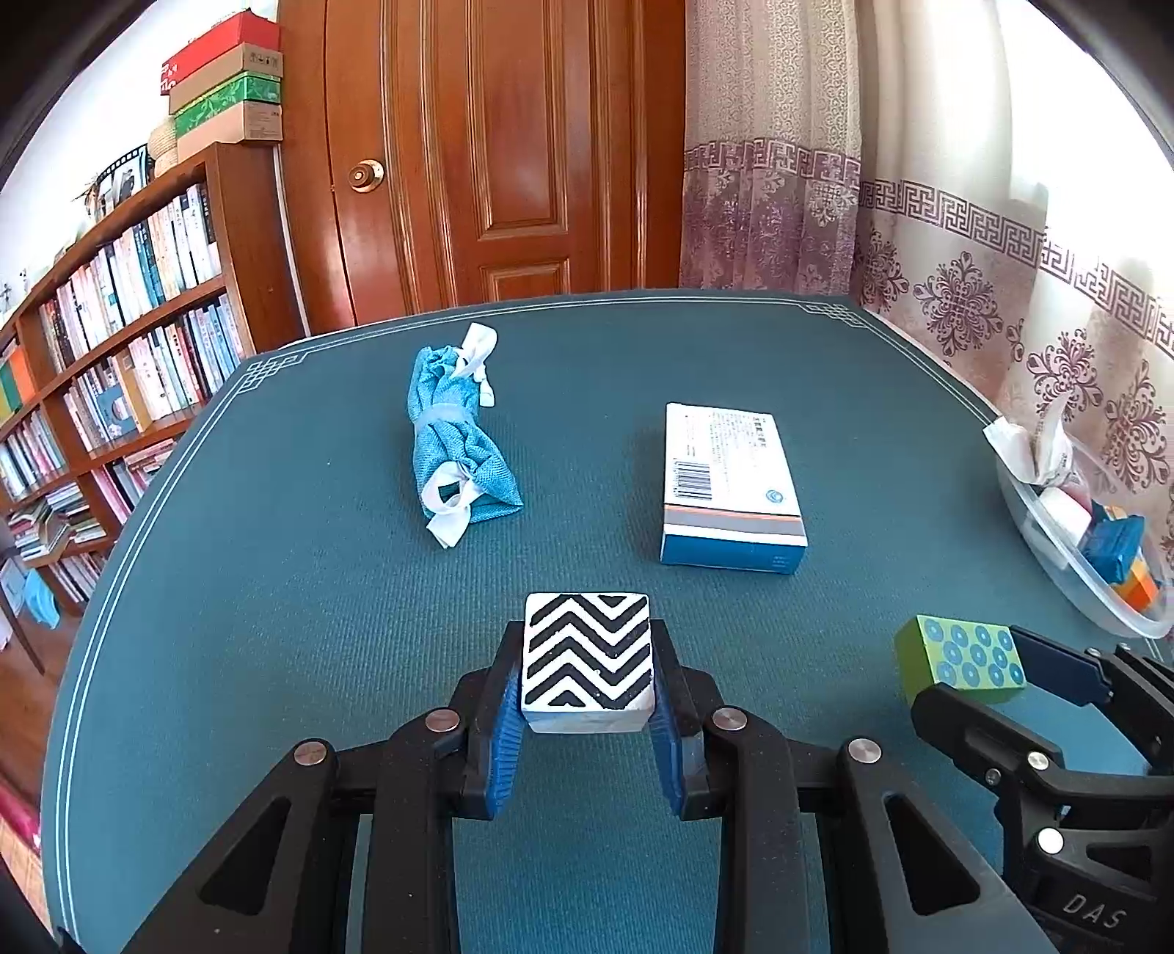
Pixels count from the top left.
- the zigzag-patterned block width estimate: 30 mm
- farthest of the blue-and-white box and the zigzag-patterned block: the blue-and-white box
